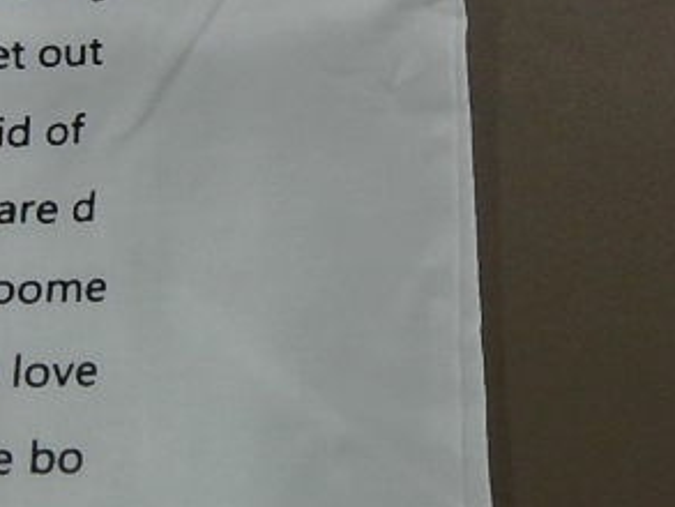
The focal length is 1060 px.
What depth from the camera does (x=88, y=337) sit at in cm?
29.5

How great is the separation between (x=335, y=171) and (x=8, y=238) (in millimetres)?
93

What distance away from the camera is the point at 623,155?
0.28m

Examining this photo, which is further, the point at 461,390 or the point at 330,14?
the point at 330,14

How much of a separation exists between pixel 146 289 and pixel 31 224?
39mm

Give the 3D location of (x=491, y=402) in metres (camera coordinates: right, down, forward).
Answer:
(0.040, 0.039, 0.277)

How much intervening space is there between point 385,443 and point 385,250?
51 mm

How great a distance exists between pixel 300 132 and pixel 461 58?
0.05 metres

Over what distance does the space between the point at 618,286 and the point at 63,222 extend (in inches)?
6.04

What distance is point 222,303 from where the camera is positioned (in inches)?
11.46

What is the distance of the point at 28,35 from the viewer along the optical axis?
1.027ft

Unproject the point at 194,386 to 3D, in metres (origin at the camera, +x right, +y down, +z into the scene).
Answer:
(-0.038, 0.035, 0.288)

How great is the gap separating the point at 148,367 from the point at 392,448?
2.72 inches

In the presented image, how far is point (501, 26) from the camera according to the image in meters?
0.30

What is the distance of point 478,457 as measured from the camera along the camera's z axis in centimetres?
27.3

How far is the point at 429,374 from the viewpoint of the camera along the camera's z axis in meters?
0.28

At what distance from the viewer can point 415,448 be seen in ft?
0.91

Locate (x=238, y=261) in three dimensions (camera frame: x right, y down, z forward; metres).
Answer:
(-0.027, 0.002, 0.293)

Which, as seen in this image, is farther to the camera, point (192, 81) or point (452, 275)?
point (192, 81)

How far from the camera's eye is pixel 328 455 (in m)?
0.28
